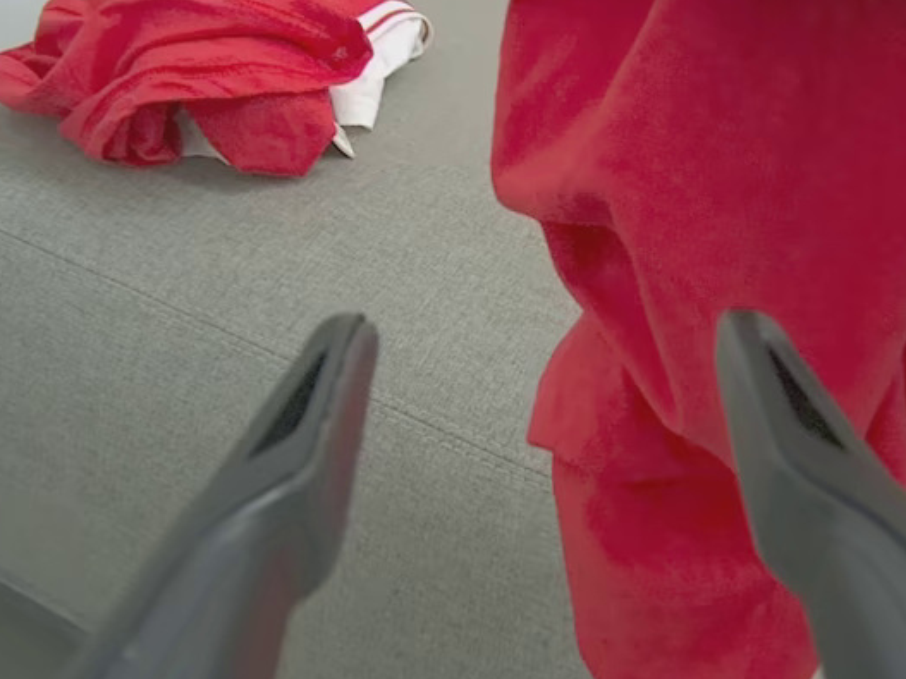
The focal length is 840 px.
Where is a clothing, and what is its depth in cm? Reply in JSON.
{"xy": [207, 59], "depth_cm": 39.2}
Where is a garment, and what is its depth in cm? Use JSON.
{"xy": [779, 150], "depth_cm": 15.9}
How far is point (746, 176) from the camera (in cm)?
15.9
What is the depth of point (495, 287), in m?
0.401
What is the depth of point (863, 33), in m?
0.156
